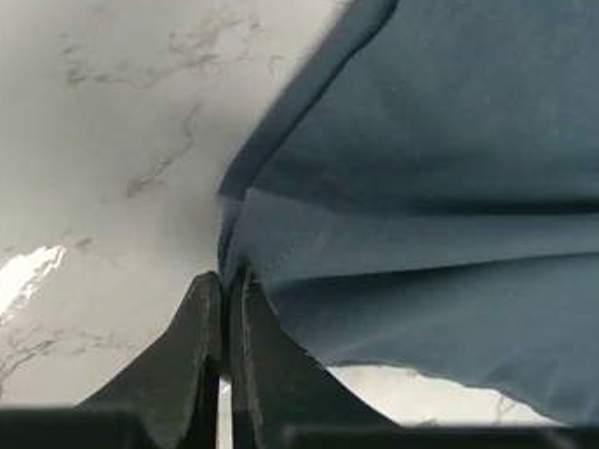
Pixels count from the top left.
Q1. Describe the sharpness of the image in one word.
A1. Blurry

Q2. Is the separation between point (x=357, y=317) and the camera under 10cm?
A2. no

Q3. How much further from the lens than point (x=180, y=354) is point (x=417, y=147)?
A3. 10.2cm

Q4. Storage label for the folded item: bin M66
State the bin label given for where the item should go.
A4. Bin M66

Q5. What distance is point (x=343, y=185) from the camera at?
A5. 19.4cm

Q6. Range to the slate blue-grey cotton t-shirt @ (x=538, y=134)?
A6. 21.7cm

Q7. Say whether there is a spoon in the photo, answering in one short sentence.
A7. No, there is no spoon in view.

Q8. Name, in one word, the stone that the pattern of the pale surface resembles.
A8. Marble

